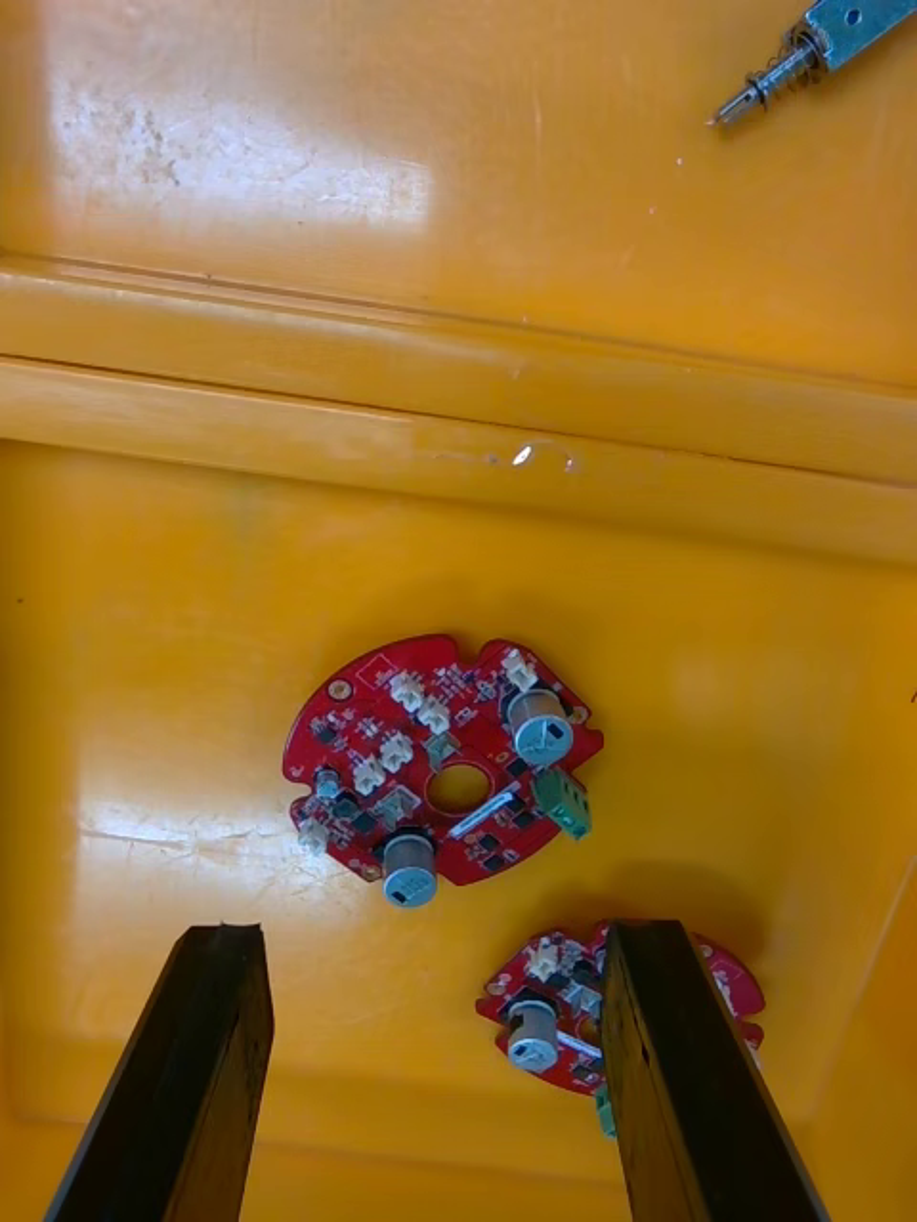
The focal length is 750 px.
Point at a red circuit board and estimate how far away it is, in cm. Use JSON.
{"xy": [354, 715], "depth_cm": 21.4}
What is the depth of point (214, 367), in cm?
13.9
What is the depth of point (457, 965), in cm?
25.7
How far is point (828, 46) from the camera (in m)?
0.163
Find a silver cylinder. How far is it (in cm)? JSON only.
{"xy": [409, 867], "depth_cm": 22.1}
